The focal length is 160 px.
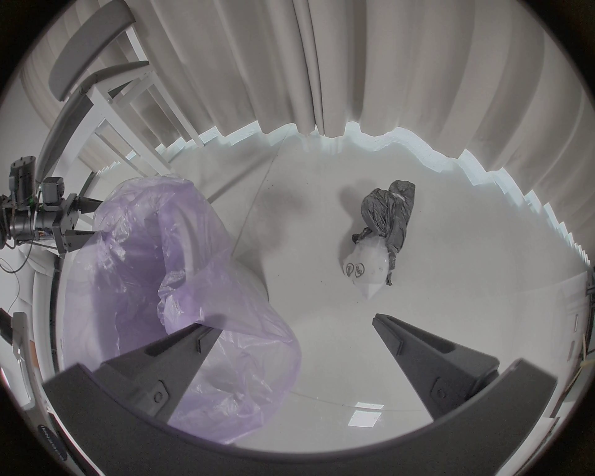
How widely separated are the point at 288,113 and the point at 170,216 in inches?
21.56

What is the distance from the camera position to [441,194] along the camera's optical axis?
0.338 m

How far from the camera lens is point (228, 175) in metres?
0.481

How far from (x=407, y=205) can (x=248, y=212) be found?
0.360 meters

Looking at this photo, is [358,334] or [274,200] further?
[274,200]

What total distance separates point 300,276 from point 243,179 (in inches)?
13.20

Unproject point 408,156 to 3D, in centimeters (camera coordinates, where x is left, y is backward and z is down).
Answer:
(-34.8, -40.4, -25.6)

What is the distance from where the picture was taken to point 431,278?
0.271 meters

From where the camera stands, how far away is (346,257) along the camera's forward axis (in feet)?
0.980

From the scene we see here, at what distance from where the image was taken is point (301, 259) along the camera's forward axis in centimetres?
33.8

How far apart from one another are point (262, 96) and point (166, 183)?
44.7cm

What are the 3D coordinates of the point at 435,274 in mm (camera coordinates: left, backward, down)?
(-296, -271, 76)

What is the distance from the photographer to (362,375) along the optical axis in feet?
0.748

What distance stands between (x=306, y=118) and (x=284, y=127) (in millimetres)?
171

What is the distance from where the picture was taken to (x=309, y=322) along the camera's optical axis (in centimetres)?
28.6

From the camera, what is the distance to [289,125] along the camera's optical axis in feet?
1.777

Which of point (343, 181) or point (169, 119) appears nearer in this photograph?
point (343, 181)

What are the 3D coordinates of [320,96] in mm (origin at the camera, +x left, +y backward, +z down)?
(-62, -328, -365)

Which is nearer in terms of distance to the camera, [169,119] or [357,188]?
[357,188]

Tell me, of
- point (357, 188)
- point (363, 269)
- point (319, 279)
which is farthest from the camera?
point (357, 188)

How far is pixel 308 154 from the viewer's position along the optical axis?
0.457 m

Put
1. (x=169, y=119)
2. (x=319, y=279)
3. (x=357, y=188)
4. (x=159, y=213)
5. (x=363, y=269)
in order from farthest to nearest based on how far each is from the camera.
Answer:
(x=169, y=119)
(x=357, y=188)
(x=319, y=279)
(x=363, y=269)
(x=159, y=213)

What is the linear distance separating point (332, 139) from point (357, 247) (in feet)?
1.276
